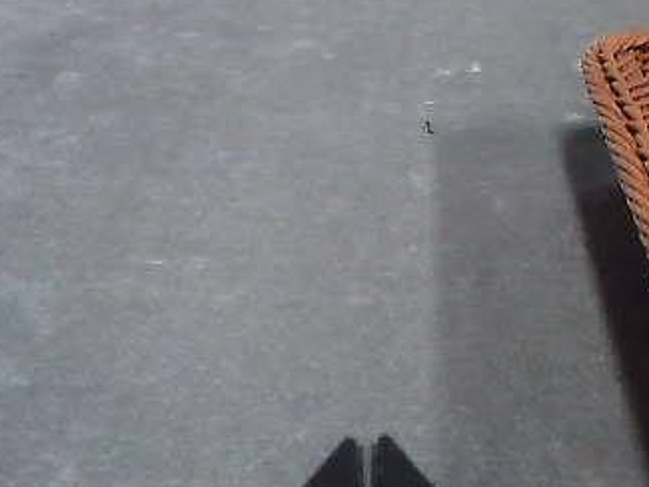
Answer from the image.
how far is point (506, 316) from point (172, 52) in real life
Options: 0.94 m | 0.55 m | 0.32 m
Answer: 0.32 m
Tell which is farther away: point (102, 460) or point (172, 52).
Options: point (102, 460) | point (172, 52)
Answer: point (172, 52)
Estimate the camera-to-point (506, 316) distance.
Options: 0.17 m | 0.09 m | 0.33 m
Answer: 0.33 m
